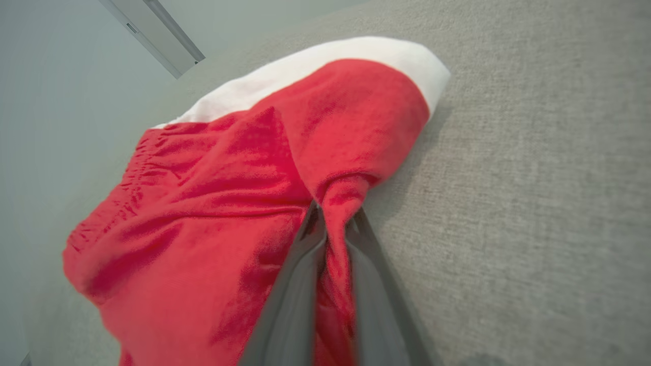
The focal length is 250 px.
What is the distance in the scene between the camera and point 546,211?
0.233 ft

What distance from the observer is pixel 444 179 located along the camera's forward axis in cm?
9.5

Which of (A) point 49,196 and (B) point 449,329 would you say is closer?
(B) point 449,329

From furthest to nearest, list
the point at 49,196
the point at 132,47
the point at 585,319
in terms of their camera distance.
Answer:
the point at 132,47, the point at 49,196, the point at 585,319

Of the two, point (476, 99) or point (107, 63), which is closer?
point (476, 99)

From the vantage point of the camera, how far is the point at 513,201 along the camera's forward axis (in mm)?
77

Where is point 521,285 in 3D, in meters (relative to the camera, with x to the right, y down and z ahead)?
(0.052, 0.027, 0.066)

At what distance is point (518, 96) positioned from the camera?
0.326 feet

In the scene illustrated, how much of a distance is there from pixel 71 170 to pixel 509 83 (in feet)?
3.207

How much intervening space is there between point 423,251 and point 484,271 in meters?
0.019

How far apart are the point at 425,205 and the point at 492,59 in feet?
0.276

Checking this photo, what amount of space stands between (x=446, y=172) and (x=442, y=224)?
0.022 meters

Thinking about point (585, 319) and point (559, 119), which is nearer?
point (585, 319)

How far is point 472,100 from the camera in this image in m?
0.111

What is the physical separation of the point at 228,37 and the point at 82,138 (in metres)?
0.517

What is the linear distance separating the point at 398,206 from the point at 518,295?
0.047 meters

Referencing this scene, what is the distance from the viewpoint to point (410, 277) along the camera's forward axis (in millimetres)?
83

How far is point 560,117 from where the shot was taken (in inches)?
3.33

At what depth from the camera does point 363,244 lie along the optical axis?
76 millimetres

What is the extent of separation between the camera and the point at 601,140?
2.86 inches

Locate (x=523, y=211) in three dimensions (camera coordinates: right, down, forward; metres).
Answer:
(0.059, 0.008, 0.074)

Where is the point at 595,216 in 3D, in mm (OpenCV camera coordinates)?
(73, 9, 64)

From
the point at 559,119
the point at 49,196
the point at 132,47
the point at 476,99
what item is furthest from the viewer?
the point at 132,47
